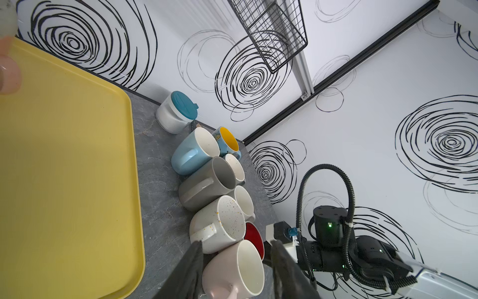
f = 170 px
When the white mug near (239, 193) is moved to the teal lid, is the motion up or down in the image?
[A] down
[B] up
B

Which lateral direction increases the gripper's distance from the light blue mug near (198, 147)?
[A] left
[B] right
B

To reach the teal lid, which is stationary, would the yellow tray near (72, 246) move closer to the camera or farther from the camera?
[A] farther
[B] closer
A

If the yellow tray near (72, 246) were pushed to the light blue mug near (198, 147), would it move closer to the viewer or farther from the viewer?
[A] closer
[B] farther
B

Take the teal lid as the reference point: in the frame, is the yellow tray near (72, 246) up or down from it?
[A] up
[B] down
B

